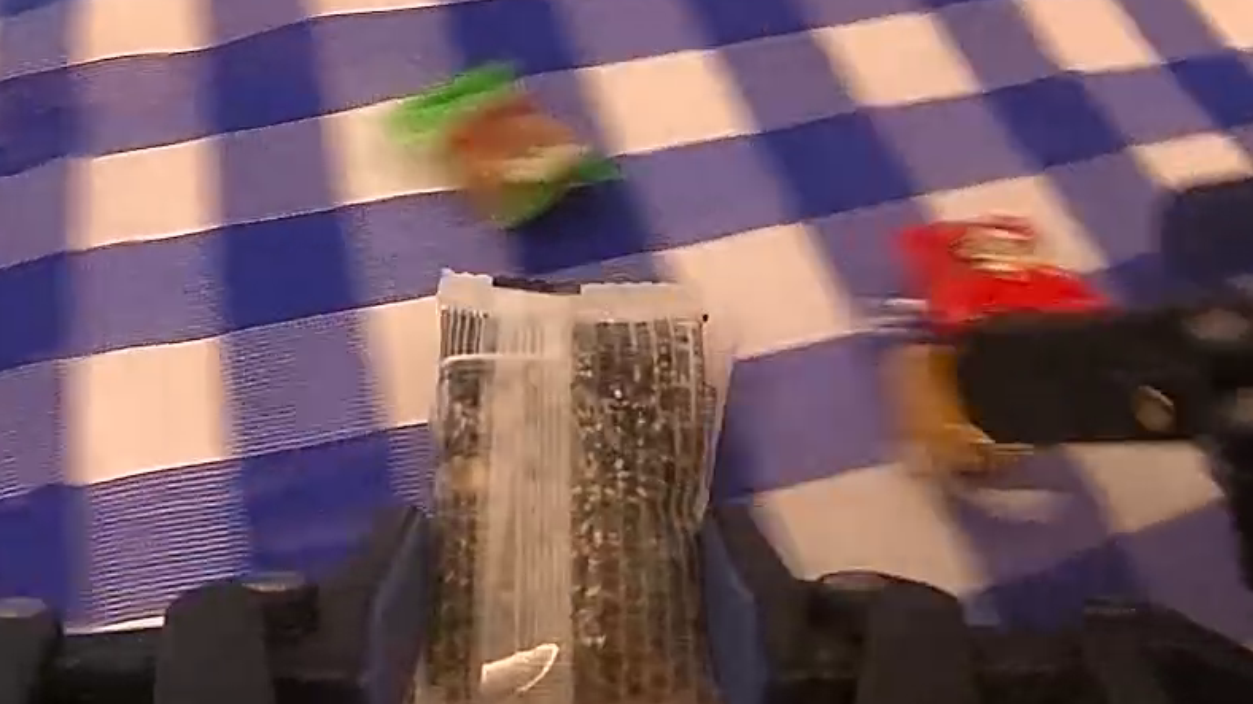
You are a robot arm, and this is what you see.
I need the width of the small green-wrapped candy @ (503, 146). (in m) 0.025 m
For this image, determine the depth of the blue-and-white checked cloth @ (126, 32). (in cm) 26.9 cm
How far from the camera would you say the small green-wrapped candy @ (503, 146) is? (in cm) 23.0 cm
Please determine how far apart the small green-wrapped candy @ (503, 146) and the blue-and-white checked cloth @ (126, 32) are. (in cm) 10.6 cm
